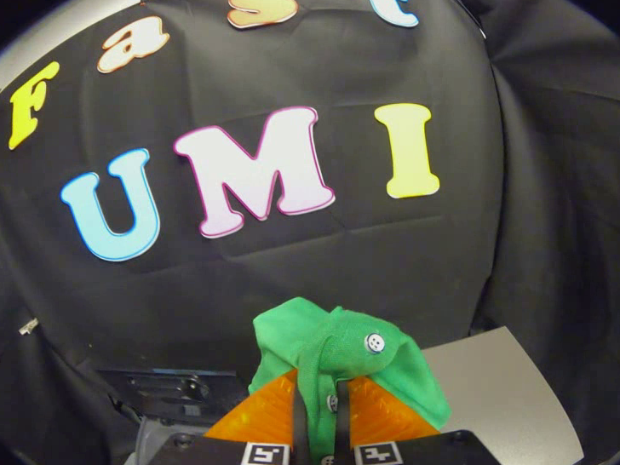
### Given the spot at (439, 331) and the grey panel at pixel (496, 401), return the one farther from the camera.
spot at (439, 331)

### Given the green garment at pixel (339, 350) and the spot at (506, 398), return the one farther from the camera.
spot at (506, 398)

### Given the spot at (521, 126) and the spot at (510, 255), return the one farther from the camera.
spot at (510, 255)

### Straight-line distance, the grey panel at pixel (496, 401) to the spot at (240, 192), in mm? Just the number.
700

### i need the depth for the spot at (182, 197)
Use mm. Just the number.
654

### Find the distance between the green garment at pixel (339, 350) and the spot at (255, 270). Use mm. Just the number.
644

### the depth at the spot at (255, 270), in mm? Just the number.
741

